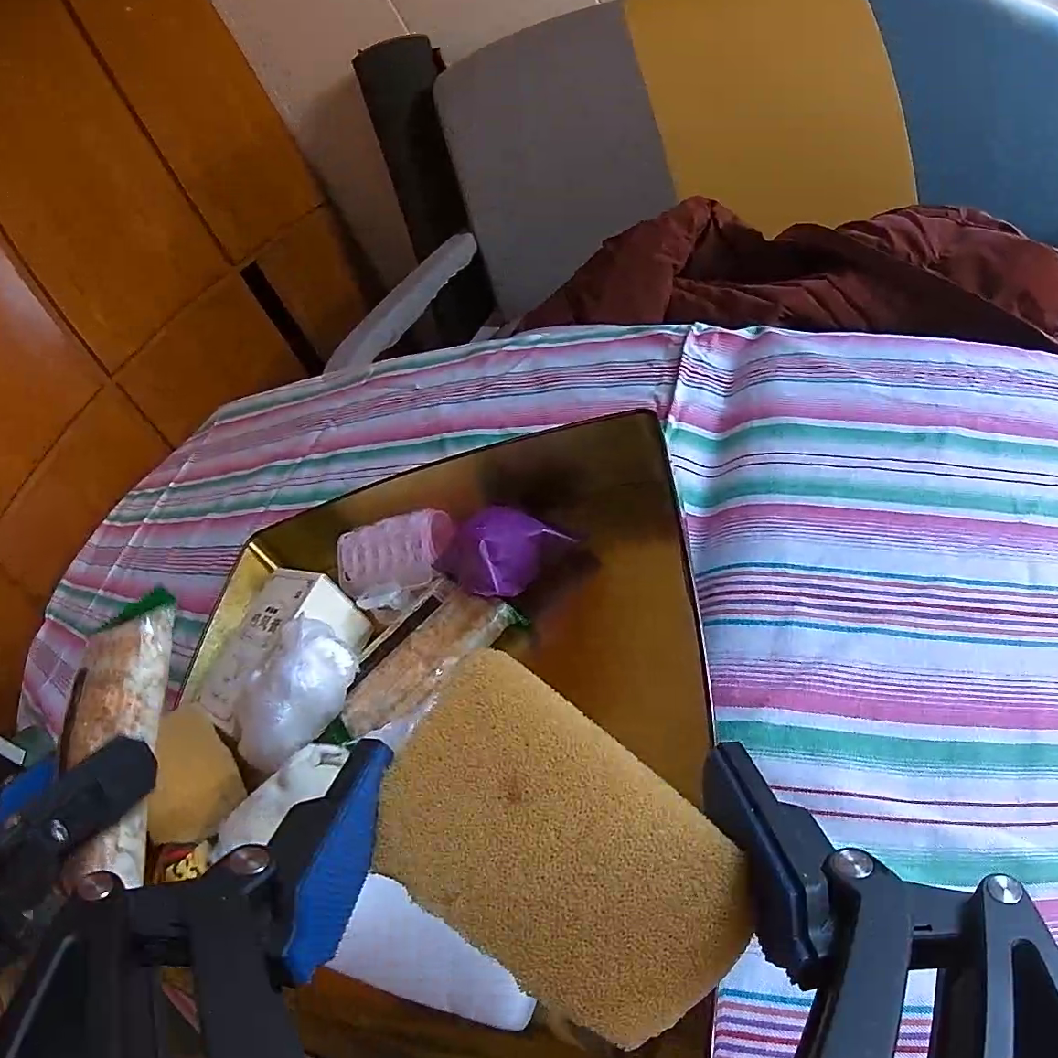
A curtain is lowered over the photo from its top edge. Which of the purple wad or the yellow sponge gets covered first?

the purple wad

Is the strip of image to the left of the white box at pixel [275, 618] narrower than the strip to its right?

yes

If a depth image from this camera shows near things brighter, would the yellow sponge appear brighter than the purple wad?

yes

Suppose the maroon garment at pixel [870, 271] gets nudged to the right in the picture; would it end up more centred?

no

